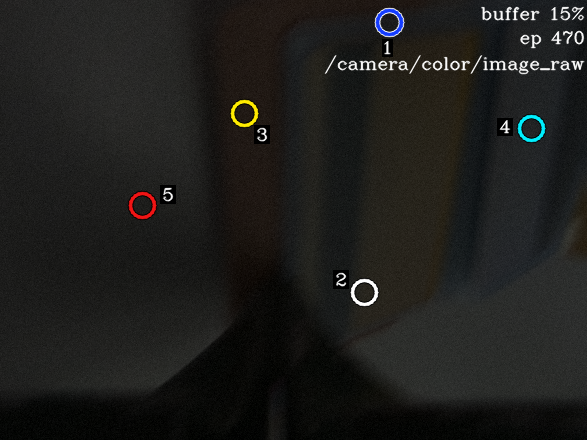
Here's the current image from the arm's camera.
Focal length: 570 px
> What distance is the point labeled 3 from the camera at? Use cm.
approximately 12.3 cm
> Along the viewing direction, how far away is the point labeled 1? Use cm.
approximately 13.4 cm
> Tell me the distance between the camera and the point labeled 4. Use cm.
approximately 17.1 cm
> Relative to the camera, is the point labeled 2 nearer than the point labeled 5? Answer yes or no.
no
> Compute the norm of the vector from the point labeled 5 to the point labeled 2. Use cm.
approximately 7.1 cm
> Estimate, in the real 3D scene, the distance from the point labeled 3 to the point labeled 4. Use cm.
approximately 9.5 cm
